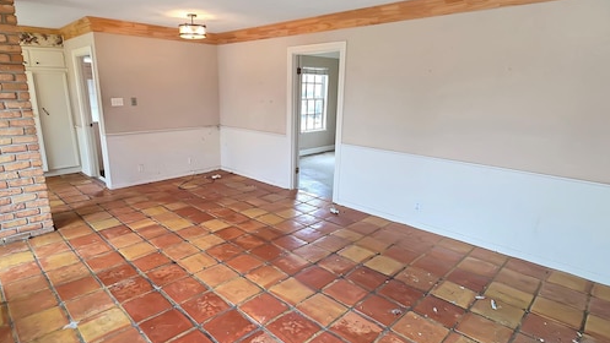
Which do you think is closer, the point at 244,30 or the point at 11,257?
the point at 11,257

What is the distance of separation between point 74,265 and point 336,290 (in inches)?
89.8

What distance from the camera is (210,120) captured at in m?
6.03

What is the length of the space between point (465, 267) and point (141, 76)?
487 cm

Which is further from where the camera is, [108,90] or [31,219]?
[108,90]

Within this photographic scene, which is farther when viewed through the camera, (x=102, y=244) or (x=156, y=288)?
(x=102, y=244)

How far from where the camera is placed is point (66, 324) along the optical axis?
215 centimetres

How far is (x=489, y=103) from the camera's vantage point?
3371 mm

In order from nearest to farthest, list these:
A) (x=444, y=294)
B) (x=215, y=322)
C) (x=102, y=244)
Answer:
1. (x=215, y=322)
2. (x=444, y=294)
3. (x=102, y=244)

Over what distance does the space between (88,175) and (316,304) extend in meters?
4.97

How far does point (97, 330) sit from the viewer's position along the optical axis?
2.11 metres

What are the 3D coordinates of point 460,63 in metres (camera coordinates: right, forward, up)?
(1.47, 3.47, 1.03)

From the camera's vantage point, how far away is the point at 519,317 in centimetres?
254

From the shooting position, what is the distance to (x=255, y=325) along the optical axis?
226 centimetres

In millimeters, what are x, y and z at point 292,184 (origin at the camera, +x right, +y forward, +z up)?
(-208, 5319, -202)

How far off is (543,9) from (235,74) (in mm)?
4141

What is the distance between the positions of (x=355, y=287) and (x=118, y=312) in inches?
69.6

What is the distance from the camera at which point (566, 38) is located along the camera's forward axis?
294cm

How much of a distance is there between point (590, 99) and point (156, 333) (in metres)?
3.63

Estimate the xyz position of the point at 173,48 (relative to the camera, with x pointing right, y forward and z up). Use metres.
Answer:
(-2.08, 5.32, 1.94)

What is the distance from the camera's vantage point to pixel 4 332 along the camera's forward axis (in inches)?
80.2

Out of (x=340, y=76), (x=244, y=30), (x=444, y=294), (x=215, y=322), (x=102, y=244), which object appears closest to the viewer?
(x=215, y=322)

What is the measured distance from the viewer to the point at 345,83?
4.32 m
